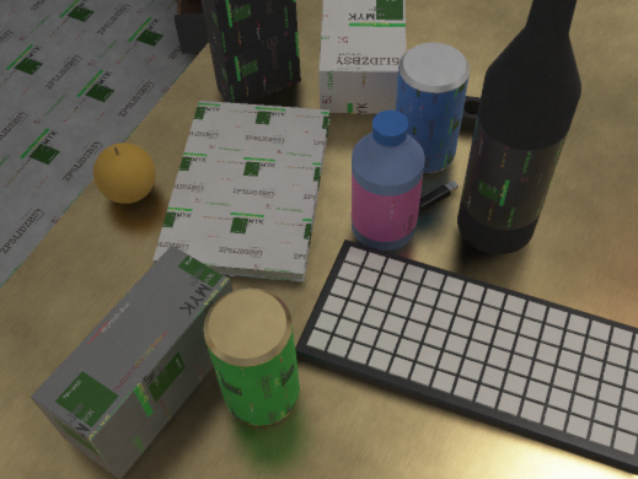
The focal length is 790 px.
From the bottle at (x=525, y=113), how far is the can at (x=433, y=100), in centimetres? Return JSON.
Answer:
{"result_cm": 13.7}
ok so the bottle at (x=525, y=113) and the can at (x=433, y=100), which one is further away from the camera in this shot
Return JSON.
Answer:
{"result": "can"}
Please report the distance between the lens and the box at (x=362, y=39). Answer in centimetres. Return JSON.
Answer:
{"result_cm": 84.6}
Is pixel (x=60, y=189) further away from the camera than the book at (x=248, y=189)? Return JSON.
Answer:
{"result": true}
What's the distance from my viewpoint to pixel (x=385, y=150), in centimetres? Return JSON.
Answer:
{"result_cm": 67.3}
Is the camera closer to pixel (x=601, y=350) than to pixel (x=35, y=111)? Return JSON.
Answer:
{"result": true}
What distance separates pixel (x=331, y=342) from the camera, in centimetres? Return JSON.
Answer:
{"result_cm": 69.1}
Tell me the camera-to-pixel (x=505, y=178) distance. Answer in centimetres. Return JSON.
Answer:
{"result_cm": 67.0}
